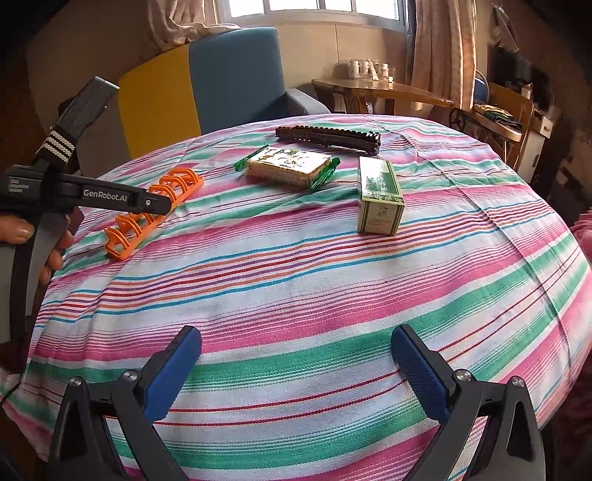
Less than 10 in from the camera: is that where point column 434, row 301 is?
yes

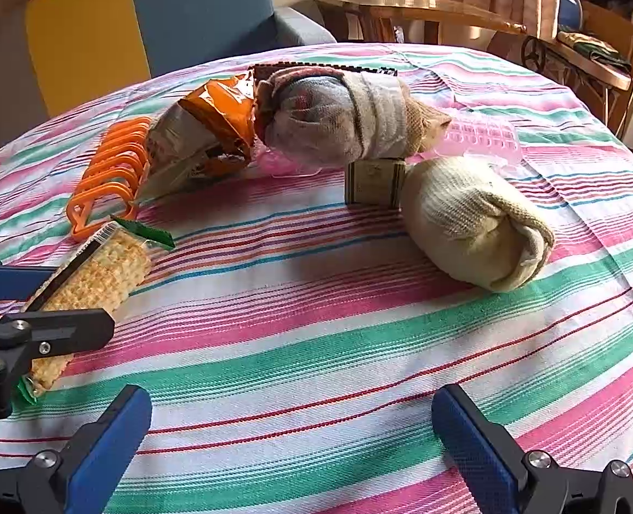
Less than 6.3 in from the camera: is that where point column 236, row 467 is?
yes

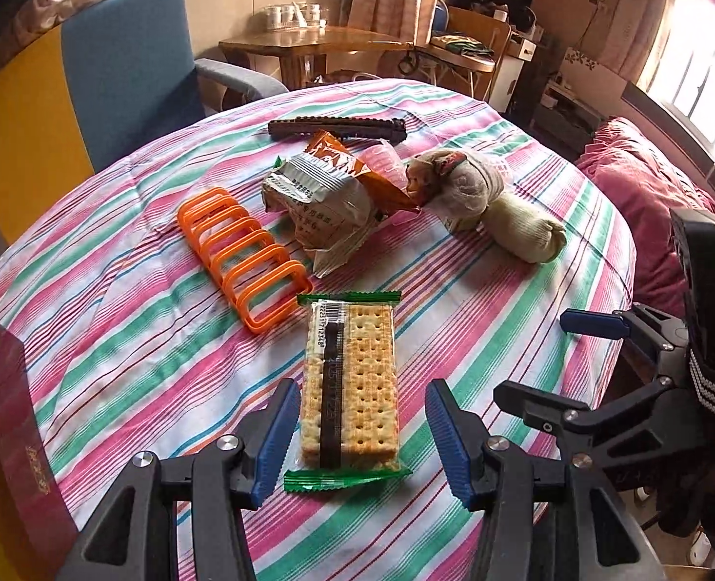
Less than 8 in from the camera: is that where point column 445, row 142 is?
no

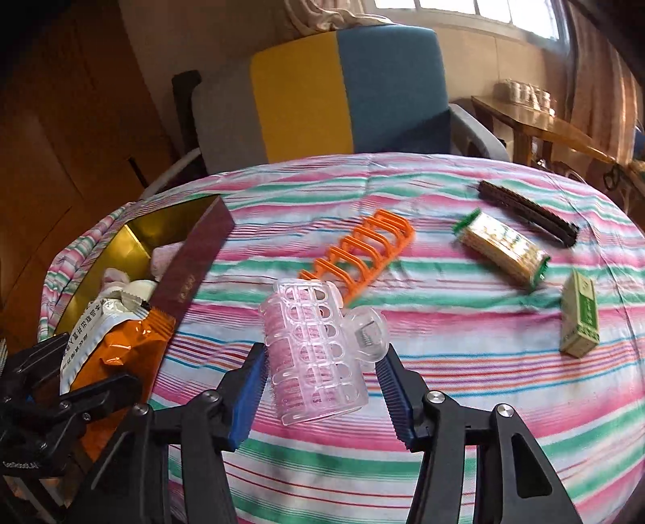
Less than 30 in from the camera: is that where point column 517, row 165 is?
yes

